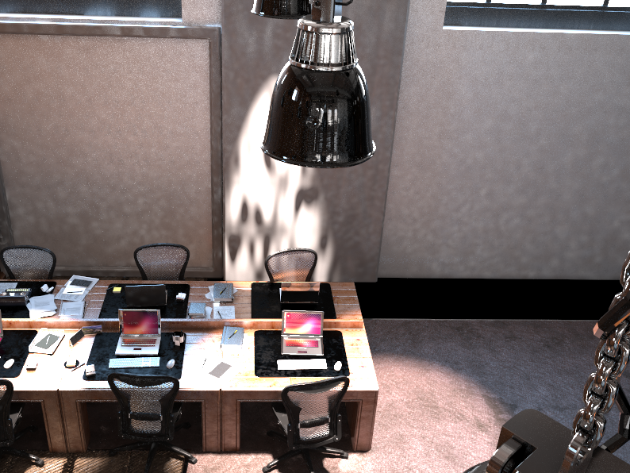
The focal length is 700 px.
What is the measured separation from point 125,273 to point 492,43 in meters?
5.12

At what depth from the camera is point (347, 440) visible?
6554mm

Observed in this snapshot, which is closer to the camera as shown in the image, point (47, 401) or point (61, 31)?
point (47, 401)

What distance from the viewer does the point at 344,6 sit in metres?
7.18

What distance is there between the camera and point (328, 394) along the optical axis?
18.9 feet

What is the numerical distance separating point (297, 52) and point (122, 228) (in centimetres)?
648

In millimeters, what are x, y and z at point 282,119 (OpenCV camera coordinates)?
(-120, -424, 2554)

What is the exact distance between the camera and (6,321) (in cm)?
649

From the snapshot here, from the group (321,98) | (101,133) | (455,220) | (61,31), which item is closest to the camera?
(321,98)

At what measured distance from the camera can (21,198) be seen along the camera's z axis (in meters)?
8.24

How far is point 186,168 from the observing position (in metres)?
8.23

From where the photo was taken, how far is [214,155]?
26.6ft

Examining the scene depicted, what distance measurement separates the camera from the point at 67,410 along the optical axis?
235 inches

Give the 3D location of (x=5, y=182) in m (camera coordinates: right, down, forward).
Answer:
(-3.63, -0.63, 8.13)

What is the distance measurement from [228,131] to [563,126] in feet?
12.8

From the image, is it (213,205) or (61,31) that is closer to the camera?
(61,31)

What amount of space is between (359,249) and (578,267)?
300 cm

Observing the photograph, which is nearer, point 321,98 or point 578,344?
point 321,98

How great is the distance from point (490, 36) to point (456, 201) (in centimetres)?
199

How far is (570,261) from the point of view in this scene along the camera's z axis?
30.5 feet

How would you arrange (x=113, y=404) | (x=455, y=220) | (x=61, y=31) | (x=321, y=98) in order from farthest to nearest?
(x=455, y=220) > (x=61, y=31) > (x=113, y=404) > (x=321, y=98)

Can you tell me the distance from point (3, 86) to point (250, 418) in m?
4.49

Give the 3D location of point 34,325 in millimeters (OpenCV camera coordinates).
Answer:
(-2654, 844, 6541)
